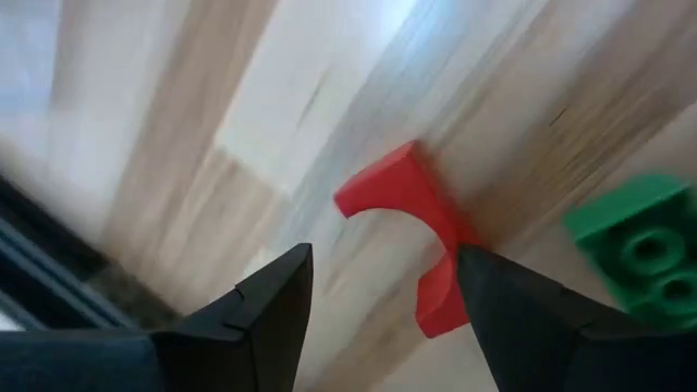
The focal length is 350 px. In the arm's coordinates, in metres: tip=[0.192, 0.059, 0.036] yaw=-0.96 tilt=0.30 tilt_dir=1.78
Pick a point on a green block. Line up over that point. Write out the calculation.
Green block: at (633, 228)
Going straight down, the gripper lands at: (401, 225)
Offset right in the image: about 0.070 m
Offset up in the image: about 0.012 m
Image right, in the arm's axes = (cos(yaw), sin(yaw)) = (cos(-0.96), sin(-0.96)) = (0.574, -0.819)
Image up, in the arm's axes = (-sin(yaw), cos(yaw)) = (0.819, 0.574)
Move = offset right * image right + offset up * image up = 0.070 * (0.574, -0.819) + 0.012 * (0.819, 0.574) = (0.050, -0.050) m
New position = tip + move = (0.192, 0.059) + (0.050, -0.050) = (0.242, 0.009) m
Length of the move = sqrt(0.050^2 + (-0.050)^2) = 0.071 m
Lined up before moving (within 0.02 m)? 0.071 >= 0.02, so no
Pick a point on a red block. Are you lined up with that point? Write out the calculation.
Red block: at (395, 184)
Going straight down, the gripper lands at: (401, 225)
Offset right in the image: about -0.001 m
Offset up in the image: about 0.019 m
Image right, in the arm's axes = (cos(yaw), sin(yaw)) = (cos(-0.96), sin(-0.96)) = (0.574, -0.819)
Image up, in the arm's axes = (-sin(yaw), cos(yaw)) = (0.819, 0.574)
Move = offset right * image right + offset up * image up = -0.001 * (0.574, -0.819) + 0.019 * (0.819, 0.574) = (0.015, 0.012) m
New position = tip + move = (0.192, 0.059) + (0.015, 0.012) = (0.207, 0.071) m
Length of the move = sqrt(0.015^2 + 0.012^2) = 0.019 m
Lined up (within 0.02 m)? 0.019 < 0.02, so yes
